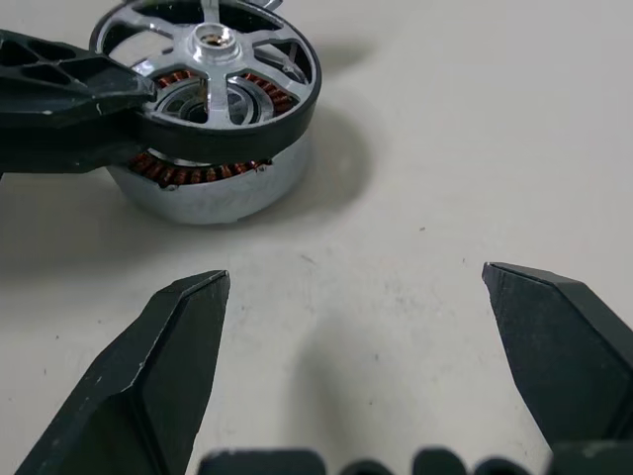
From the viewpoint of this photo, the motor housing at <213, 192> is 14.5 centimetres away.
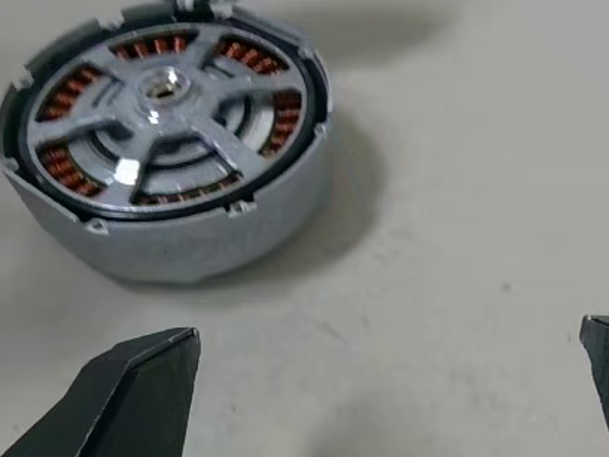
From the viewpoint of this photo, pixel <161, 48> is 18.7 centimetres away.
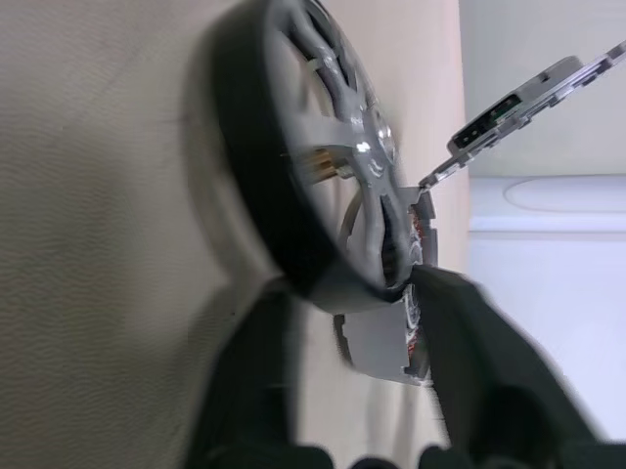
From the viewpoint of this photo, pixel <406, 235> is 14.4 centimetres away.
